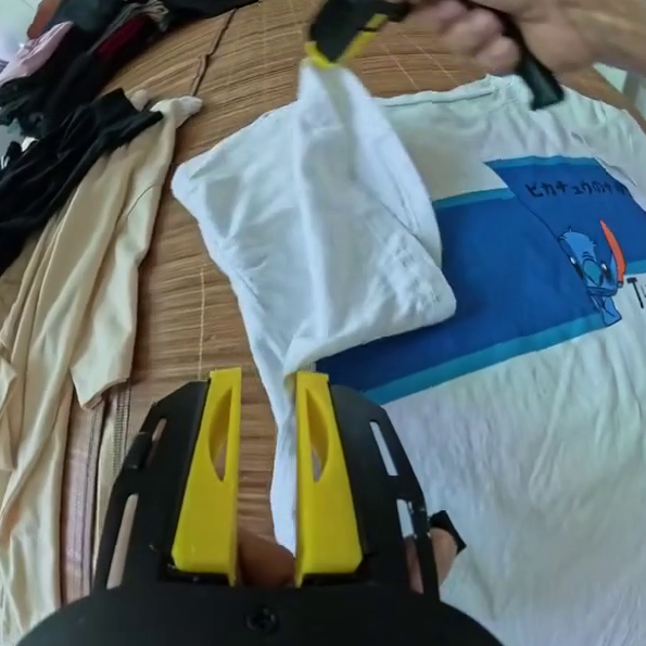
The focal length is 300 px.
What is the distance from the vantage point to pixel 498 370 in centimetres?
21.5

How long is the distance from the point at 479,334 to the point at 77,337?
1.313 feet

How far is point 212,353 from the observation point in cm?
25.7

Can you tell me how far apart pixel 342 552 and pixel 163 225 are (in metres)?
0.372

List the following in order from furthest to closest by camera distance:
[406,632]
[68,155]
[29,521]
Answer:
[68,155]
[29,521]
[406,632]

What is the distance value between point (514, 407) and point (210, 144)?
0.456m

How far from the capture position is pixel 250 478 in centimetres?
21.0

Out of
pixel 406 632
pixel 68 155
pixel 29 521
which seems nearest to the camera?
pixel 406 632

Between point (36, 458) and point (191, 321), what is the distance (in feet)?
0.827

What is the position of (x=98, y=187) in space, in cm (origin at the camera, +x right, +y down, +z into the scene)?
(-28.6, -19.9, 32.3)

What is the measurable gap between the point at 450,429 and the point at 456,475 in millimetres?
33

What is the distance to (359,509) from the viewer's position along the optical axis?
6.7 centimetres

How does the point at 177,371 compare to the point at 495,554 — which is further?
the point at 177,371

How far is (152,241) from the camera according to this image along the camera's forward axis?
0.319 meters

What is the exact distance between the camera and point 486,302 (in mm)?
237

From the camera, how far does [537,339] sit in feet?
0.720

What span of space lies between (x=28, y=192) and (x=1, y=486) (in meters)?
0.452

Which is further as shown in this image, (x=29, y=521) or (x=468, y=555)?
(x=29, y=521)

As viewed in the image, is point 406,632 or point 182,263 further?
point 182,263

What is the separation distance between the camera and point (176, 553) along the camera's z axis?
4.8cm

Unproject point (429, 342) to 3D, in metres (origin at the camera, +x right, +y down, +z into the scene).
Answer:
(0.082, 0.013, 0.231)

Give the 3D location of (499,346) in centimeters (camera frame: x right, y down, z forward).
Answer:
(13.9, 1.3, 22.2)

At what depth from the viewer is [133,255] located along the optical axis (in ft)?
0.988
